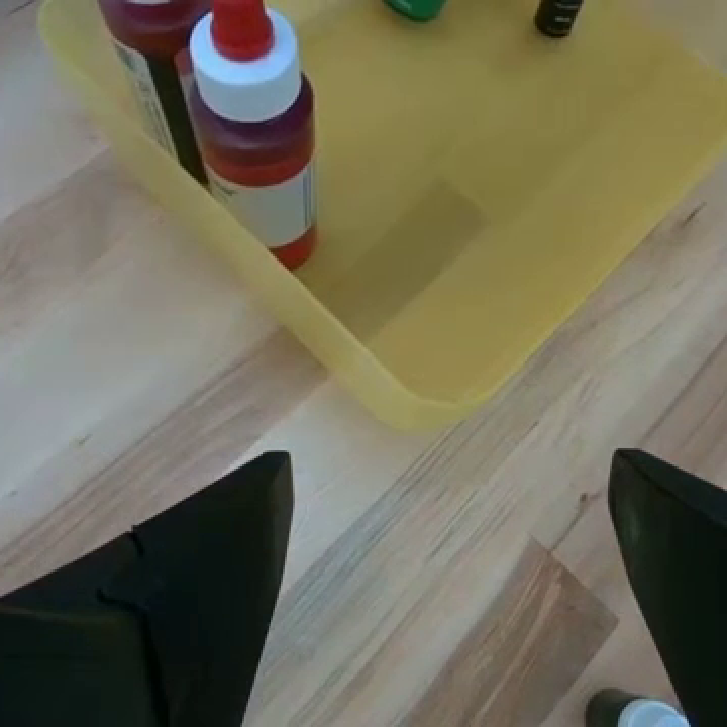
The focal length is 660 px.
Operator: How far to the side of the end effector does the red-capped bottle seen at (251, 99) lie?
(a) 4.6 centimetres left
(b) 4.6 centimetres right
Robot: (a)
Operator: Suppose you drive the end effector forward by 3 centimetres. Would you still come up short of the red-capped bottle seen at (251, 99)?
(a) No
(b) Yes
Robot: (b)
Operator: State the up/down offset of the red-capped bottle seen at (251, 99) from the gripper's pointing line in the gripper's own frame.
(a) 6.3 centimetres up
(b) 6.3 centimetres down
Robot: (a)
